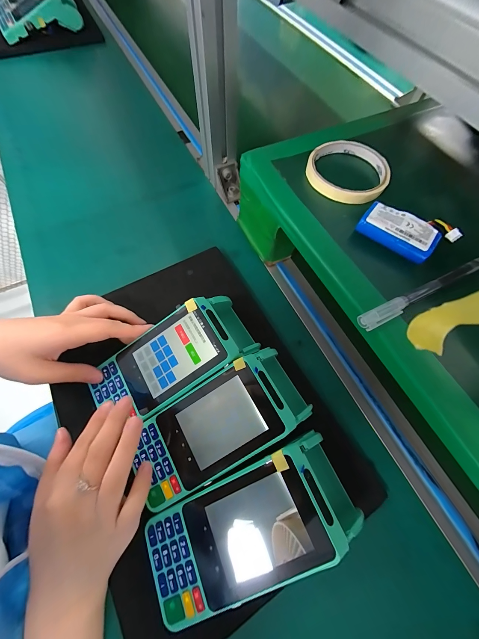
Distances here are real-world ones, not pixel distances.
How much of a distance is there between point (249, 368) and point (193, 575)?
0.530 feet

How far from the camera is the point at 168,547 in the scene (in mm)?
201

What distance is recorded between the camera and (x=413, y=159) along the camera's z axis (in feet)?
1.553

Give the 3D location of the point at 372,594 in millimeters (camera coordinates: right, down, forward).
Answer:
(194, 401, 363)

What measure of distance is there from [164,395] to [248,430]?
8.4 centimetres

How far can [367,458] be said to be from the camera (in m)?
0.256

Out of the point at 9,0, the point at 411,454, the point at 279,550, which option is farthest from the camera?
the point at 9,0

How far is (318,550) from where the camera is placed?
175mm

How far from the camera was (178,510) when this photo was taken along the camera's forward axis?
209mm

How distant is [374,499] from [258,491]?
122mm

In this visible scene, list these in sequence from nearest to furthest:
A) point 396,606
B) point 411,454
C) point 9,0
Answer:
point 411,454 → point 396,606 → point 9,0

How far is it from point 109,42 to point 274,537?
96.8 centimetres

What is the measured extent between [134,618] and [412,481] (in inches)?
10.79

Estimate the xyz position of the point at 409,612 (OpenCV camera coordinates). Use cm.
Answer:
(22.4, 38.7, 32.8)

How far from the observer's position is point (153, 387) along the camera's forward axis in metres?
0.240

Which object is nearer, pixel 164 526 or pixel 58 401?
pixel 164 526

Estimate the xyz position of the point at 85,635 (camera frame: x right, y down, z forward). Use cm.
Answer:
(-11.4, 23.3, 18.4)

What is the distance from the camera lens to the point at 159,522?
0.209m

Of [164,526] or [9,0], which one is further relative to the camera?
[9,0]

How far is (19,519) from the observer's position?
0.228m

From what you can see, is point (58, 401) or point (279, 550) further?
point (58, 401)

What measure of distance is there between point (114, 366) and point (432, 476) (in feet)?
1.120

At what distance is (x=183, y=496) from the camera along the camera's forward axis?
0.699ft
